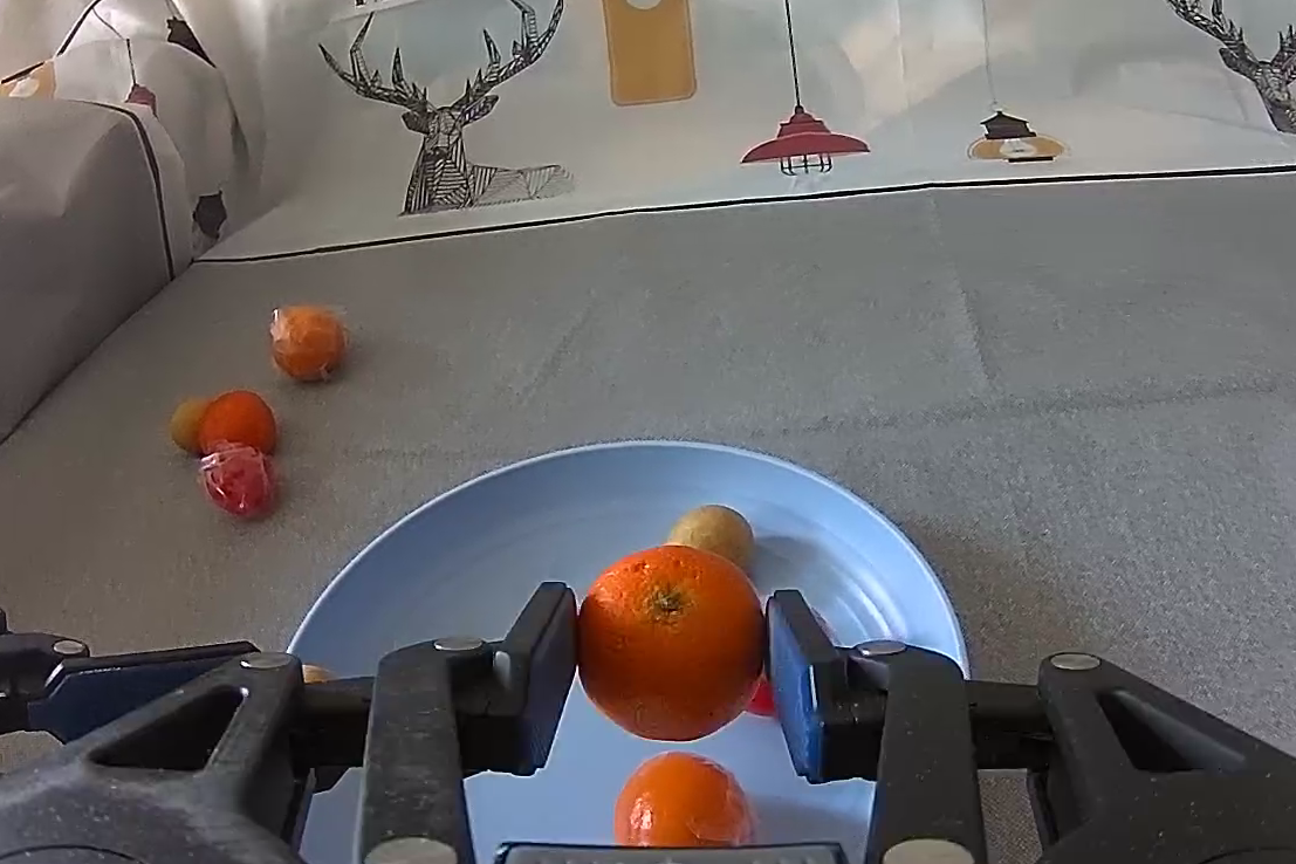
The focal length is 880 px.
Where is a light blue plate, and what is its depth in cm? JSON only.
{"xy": [461, 564], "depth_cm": 29.2}
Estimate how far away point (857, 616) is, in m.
0.256
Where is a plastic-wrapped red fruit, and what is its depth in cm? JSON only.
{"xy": [234, 474], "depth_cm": 33.7}
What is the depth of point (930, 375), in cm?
35.3
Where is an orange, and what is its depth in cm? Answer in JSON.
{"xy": [670, 628], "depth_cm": 13.3}
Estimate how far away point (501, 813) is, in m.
0.224
